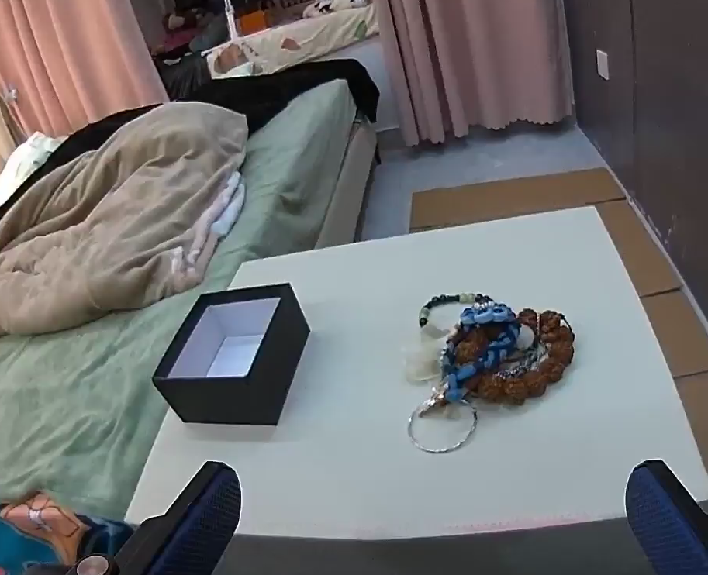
point (226, 349) depth (centimetres) = 48.1
point (398, 395) vs point (507, 198) nearer = point (398, 395)
spatial distance point (613, 356) to point (60, 277) (centimetres) = 74.5
point (706, 505)-point (164, 392) closer to camera = point (706, 505)
depth at point (60, 277) (centimetres) = 65.3
camera range to point (613, 356) (centimetres) = 32.2
